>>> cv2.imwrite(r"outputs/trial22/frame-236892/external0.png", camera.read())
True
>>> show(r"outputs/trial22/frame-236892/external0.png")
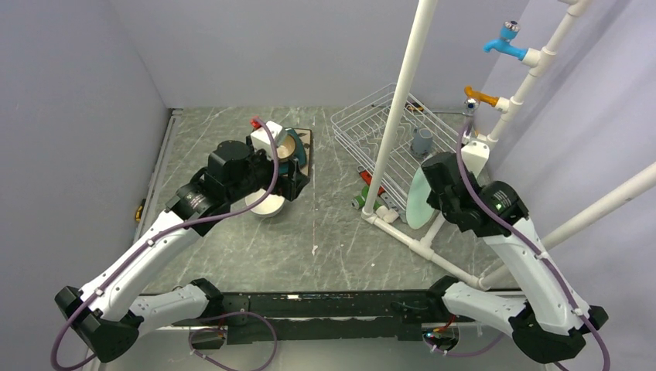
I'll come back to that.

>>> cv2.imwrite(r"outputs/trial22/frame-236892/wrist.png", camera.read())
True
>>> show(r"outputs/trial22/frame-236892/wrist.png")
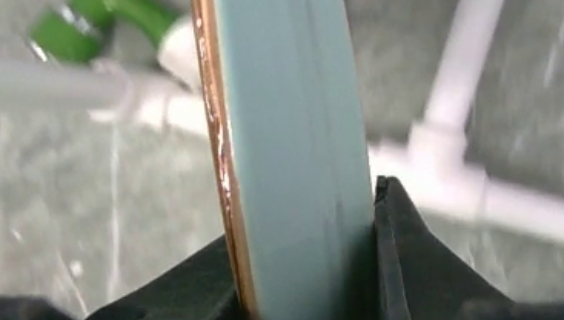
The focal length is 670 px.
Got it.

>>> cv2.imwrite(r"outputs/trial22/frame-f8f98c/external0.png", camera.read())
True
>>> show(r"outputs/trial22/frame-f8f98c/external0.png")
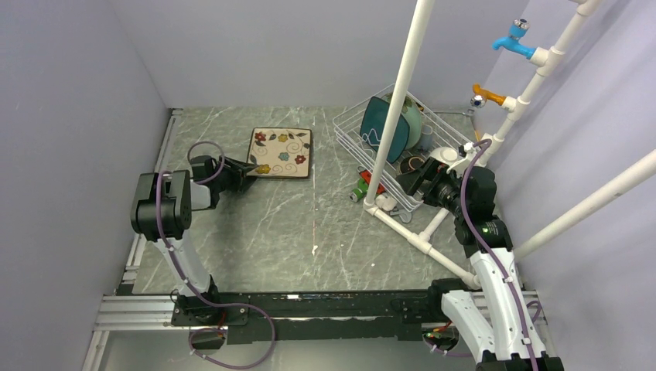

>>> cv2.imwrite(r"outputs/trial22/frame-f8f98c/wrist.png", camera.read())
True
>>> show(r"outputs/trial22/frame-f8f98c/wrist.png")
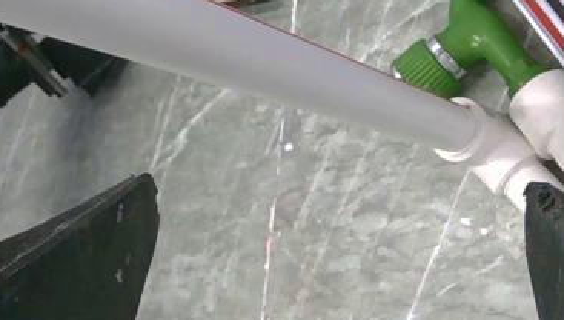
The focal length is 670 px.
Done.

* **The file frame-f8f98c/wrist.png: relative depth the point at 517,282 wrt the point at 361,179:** -3.2 in
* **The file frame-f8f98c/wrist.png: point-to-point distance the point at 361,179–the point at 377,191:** 0.6 in
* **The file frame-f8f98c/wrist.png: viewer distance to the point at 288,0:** 19.8 in
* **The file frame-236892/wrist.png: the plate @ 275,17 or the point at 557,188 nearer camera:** the plate @ 275,17
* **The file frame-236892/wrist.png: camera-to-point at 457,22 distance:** 15.1 in
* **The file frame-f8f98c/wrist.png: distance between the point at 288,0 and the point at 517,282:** 10.6 in
